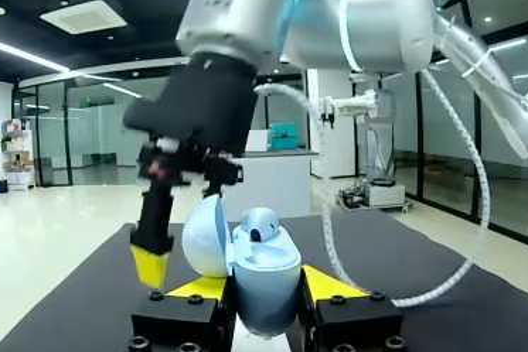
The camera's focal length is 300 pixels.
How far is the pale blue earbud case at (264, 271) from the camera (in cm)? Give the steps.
True span ≈ 2.5 cm
Edges: (233, 278), (301, 263)
Span in the image = sqrt((301 - 233)^2 + (278 - 263)^2) = 70 px
Depth = focal length * true span / span in the image = 300 * 2.5 / 70 = 10.7 cm
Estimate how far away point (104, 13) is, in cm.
293.9
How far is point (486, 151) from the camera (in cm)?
239.4
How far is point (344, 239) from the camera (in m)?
0.582
